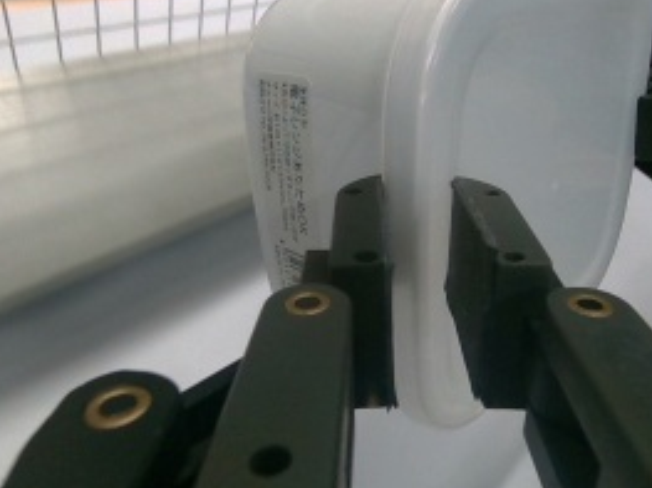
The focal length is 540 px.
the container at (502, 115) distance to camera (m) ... 0.156
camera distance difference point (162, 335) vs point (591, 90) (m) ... 0.100
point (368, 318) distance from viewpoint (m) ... 0.084
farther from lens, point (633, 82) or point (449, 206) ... point (633, 82)
